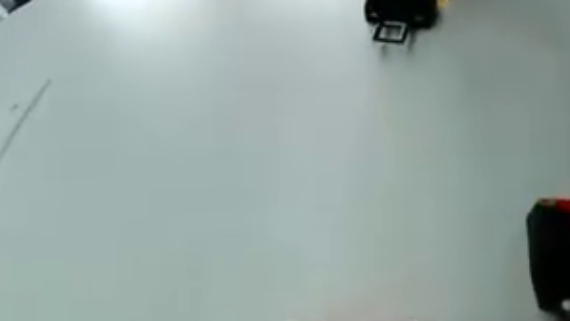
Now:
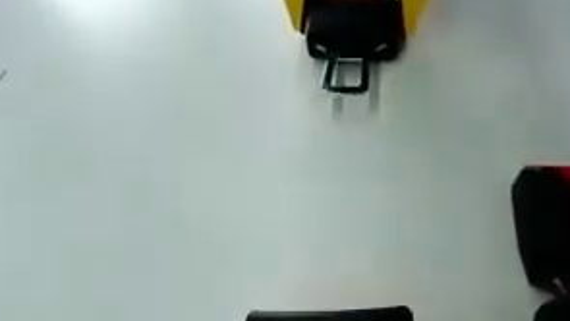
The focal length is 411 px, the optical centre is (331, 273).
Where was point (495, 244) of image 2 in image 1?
[510, 269]
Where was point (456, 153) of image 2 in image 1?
[480, 183]
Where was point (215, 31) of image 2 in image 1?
[258, 53]
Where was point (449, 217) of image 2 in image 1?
[469, 243]
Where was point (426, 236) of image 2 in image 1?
[447, 260]
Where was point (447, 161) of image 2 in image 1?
[470, 190]
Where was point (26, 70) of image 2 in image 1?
[72, 78]
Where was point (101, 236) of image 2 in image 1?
[148, 244]
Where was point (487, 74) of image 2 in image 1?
[513, 105]
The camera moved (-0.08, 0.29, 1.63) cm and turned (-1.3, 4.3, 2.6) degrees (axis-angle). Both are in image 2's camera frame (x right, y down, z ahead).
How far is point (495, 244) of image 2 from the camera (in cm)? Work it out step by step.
Match in image 1: (510, 269)
Lens distortion: too large to triangulate
Depth by eye ≈ 15.0 cm
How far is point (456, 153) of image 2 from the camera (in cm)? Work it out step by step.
Match in image 1: (480, 183)
Lens distortion: too large to triangulate
Depth by eye ≈ 16.8 cm
